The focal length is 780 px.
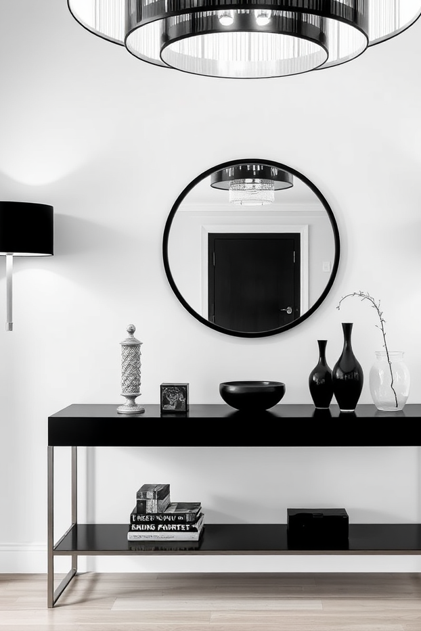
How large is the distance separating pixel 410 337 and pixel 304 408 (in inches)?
25.7

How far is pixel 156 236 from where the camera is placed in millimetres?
3878

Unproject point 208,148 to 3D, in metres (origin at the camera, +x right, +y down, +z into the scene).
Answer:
(-0.01, -0.83, 3.84)

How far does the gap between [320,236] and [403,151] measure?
59 centimetres

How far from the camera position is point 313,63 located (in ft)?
6.74

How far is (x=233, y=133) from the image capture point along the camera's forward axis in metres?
3.83

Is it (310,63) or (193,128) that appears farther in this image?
(193,128)

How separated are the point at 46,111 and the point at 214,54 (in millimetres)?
2020

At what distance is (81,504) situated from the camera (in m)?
3.94

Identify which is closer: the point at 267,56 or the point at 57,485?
the point at 267,56

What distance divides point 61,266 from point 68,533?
4.19ft

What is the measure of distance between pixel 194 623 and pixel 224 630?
0.15m

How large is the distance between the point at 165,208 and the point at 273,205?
540 mm

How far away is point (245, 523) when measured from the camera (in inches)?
153

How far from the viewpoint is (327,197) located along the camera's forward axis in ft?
12.5

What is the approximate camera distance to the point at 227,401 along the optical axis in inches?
140

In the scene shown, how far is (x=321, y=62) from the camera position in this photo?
2041mm

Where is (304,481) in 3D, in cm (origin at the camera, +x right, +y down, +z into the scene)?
(47, 81, 386)

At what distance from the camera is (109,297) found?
3.90 m

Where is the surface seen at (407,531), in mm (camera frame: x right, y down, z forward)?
(932, 1019, 3695)

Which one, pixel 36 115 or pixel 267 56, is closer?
pixel 267 56
